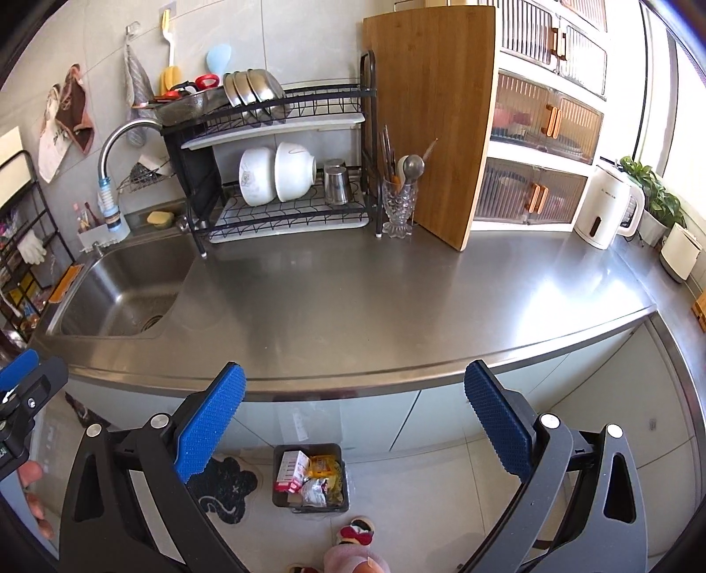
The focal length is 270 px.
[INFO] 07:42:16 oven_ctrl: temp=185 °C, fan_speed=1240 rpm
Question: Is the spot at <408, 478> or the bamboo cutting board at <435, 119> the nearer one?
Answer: bamboo cutting board at <435, 119>

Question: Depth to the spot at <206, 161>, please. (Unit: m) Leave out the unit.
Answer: 0.564

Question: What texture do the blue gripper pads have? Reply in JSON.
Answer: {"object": "blue gripper pads", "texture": "small raised bumps"}

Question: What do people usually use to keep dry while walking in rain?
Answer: An umbrella or raincoat

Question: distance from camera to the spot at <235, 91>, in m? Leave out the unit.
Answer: 0.363

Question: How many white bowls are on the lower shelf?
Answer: Two bowls

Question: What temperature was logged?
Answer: The logged temperature was 185 °C.

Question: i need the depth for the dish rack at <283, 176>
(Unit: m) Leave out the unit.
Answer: 0.552

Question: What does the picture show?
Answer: A wide-angle view of a kitchen with a steel counter, a sink, a black dish rack and storage cabinets, with black and blue gripper jaws in the foreground.

